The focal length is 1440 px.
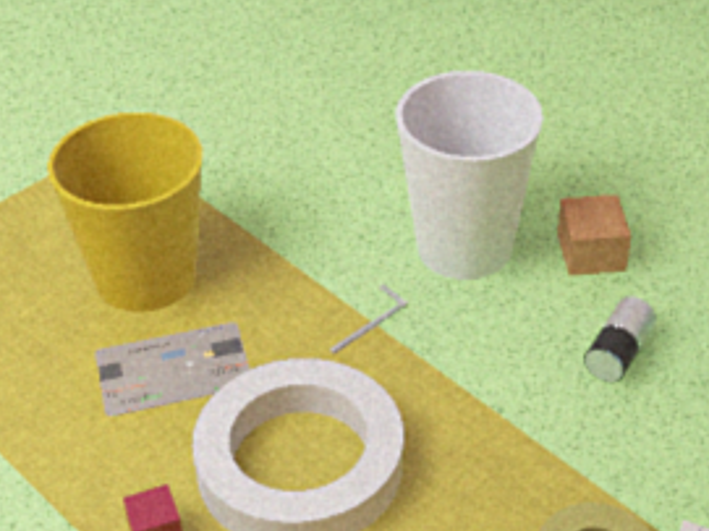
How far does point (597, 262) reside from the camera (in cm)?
90.2

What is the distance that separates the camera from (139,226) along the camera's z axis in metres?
0.835

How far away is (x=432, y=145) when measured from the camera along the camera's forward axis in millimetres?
910

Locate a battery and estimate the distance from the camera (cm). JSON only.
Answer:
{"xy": [621, 338], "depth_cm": 83.4}

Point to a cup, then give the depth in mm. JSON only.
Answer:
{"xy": [142, 236], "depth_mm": 842}

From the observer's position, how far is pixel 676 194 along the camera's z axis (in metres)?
0.964
